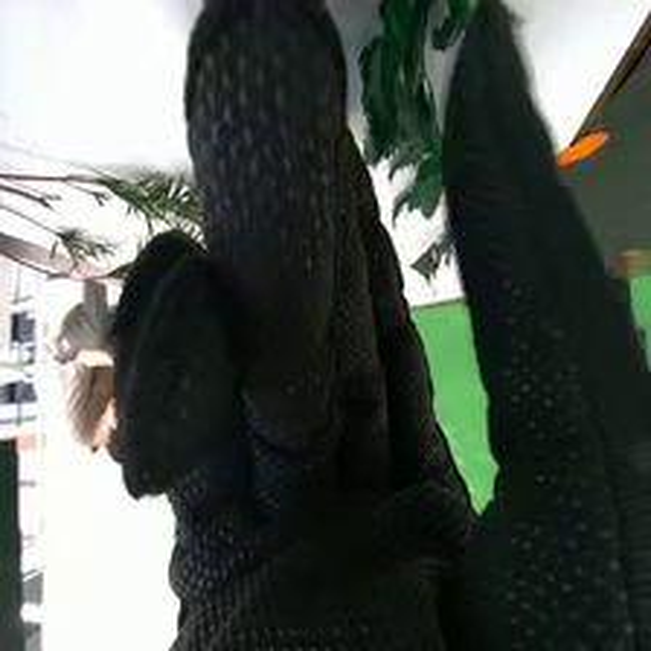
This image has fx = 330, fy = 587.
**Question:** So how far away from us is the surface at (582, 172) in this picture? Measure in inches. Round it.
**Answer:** 7 inches

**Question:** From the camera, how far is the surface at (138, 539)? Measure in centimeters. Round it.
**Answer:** 282 centimeters

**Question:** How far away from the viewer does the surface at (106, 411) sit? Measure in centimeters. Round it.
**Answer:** 216 centimeters

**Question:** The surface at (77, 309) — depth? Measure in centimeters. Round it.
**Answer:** 208 centimeters

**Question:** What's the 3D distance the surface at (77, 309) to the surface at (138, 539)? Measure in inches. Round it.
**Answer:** 52 inches

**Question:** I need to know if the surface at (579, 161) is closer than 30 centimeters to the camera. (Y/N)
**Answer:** Y

